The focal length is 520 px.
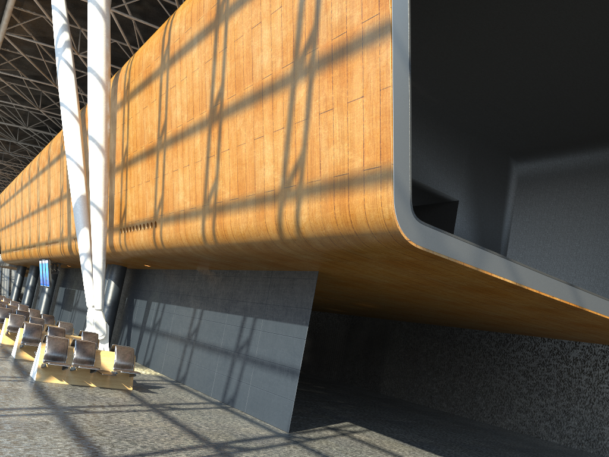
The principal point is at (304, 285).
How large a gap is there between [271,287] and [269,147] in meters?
3.80

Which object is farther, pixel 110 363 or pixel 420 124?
pixel 420 124

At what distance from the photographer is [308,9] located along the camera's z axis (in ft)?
22.9

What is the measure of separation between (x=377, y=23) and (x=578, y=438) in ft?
46.8

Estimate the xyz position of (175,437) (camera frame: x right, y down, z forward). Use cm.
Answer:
(-188, 221, 766)

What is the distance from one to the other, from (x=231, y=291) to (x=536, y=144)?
1036cm

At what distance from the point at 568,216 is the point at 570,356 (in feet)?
14.2

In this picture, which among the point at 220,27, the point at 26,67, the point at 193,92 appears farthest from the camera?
the point at 26,67

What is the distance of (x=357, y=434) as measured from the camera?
10909 mm

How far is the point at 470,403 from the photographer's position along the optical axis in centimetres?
1882

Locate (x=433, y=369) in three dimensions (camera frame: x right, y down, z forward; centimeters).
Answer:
(504, 326, 2043)

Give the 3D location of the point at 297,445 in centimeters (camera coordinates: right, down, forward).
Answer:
(-11, 265, 868)

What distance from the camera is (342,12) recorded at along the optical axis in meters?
6.44

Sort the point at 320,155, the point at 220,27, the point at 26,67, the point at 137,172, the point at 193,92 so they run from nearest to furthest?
1. the point at 320,155
2. the point at 220,27
3. the point at 193,92
4. the point at 137,172
5. the point at 26,67

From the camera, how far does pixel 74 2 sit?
28333 mm

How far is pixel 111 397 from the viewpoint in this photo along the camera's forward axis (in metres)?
9.87

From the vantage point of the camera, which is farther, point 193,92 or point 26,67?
point 26,67

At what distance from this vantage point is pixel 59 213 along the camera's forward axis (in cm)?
2080

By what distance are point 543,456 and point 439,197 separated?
7.61 m

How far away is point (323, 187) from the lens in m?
6.89

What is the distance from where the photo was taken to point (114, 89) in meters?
14.2

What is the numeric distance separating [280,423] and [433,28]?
8407mm
